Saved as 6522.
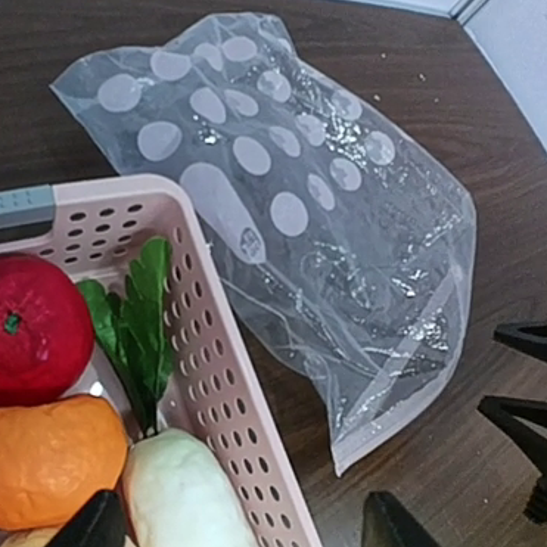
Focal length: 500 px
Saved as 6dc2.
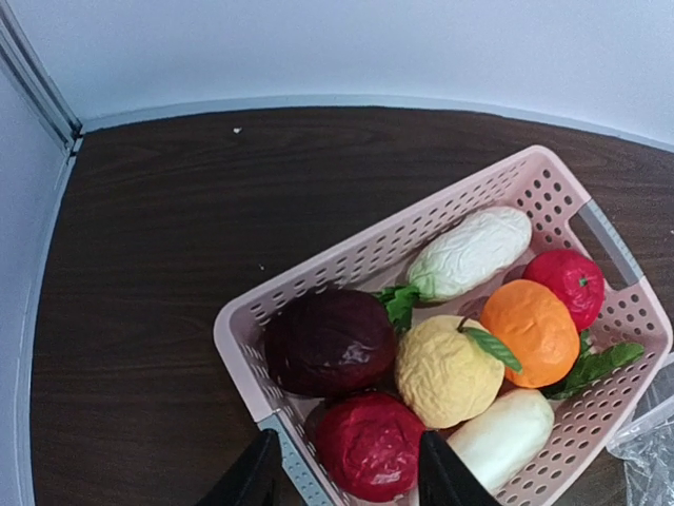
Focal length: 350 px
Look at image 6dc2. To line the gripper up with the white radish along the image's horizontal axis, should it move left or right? Right.
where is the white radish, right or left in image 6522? Left.
